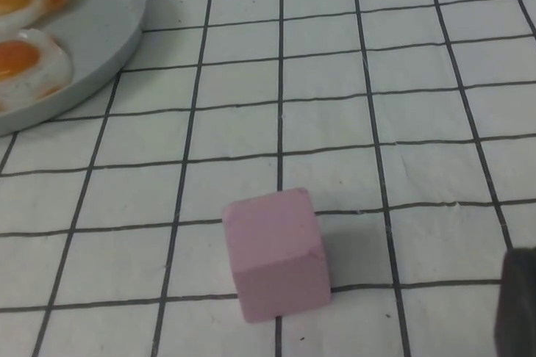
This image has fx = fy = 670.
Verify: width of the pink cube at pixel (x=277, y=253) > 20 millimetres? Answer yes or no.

yes

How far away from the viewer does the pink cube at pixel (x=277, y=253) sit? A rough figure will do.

239 millimetres

